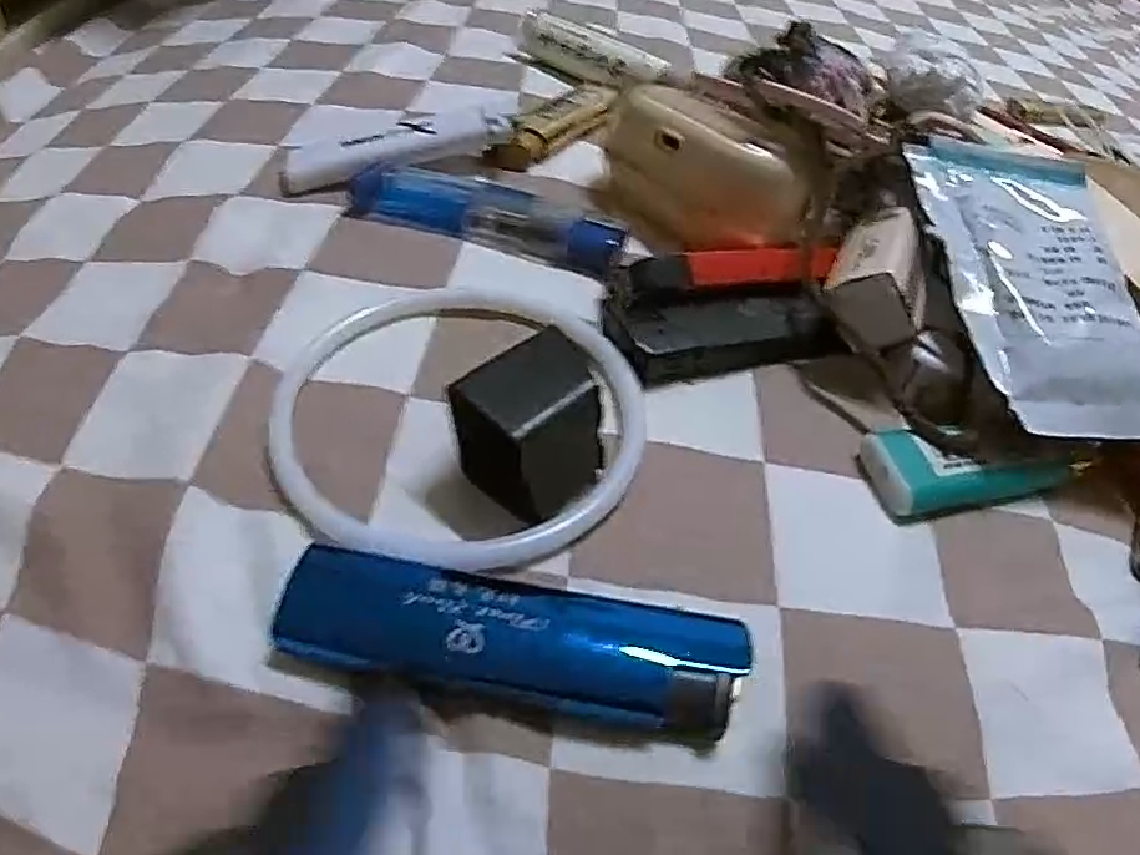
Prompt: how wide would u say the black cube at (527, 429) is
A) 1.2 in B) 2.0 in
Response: A) 1.2 in

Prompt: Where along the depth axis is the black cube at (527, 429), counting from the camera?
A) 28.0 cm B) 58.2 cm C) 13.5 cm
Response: C) 13.5 cm

